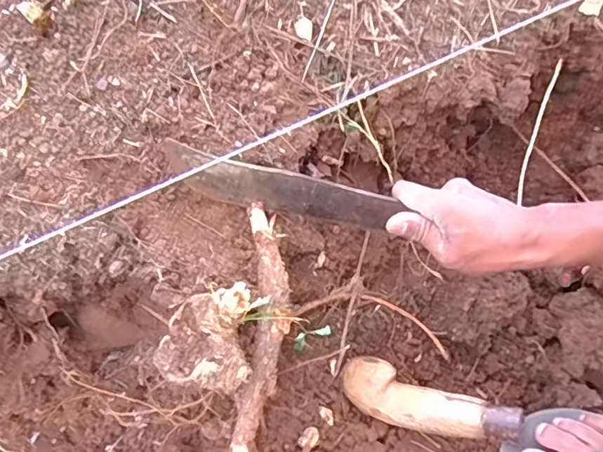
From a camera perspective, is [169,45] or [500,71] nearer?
[169,45]

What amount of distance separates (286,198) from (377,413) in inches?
8.80

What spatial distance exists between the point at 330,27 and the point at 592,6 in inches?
9.32

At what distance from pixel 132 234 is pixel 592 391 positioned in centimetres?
41.8

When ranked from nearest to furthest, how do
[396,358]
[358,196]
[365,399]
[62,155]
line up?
[62,155]
[358,196]
[365,399]
[396,358]

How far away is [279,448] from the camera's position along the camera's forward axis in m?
0.46

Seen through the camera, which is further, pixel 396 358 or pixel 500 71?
pixel 396 358

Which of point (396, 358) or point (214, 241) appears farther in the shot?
point (396, 358)

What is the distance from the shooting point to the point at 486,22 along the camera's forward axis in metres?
0.45

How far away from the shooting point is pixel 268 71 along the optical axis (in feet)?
1.39

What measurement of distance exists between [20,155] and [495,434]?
0.43 metres

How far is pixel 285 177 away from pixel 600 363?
33.4cm

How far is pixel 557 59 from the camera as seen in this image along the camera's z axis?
487 mm

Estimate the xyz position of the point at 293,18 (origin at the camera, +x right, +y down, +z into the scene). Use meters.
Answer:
(-0.006, -0.170, 0.428)

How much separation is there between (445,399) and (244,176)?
0.26 m

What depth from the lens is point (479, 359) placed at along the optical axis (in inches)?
21.88

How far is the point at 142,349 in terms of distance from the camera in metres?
0.46

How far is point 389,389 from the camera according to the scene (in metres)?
0.48

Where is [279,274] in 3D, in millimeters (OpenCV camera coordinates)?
(-17, 37, 400)

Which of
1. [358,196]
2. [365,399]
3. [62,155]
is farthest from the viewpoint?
[365,399]

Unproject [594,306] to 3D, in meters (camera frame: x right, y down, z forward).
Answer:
(0.275, 0.075, 0.488)

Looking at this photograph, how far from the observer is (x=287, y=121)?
0.42m

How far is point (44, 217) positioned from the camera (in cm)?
37.2
